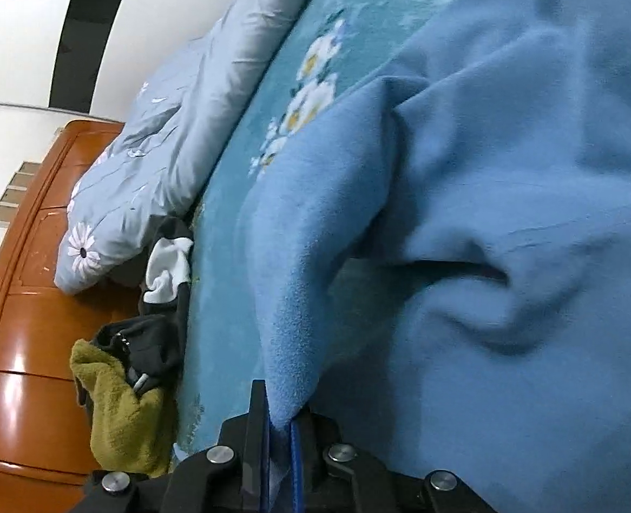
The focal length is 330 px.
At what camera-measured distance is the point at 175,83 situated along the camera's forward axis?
926mm

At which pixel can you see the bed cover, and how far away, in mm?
[231, 257], 416 mm

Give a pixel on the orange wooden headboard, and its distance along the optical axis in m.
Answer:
(20, 343), 0.652 m

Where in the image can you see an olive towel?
(118, 414)

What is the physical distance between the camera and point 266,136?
16.36 inches

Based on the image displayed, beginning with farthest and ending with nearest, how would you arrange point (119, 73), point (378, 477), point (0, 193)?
point (119, 73) → point (0, 193) → point (378, 477)

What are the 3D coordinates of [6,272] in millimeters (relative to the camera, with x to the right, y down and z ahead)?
(-1016, 6, 750)

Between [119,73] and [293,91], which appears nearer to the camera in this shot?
[293,91]

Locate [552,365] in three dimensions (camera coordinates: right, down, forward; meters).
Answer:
(0.080, 0.031, 0.085)

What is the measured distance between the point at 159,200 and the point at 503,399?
0.703 meters

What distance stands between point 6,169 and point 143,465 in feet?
5.134

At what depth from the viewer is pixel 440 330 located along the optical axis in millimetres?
124

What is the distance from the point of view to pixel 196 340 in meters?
0.472

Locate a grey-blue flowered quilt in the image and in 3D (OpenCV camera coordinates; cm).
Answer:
(177, 132), at (-29.2, -28.4, 65.8)

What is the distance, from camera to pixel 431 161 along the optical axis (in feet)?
0.411

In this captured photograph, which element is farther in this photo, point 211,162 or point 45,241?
point 45,241

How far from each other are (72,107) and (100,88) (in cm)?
24.3

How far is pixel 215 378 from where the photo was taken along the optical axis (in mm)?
369

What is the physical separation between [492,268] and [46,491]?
1.004 metres

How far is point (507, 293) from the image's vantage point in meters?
0.098

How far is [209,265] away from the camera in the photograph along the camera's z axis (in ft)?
1.639
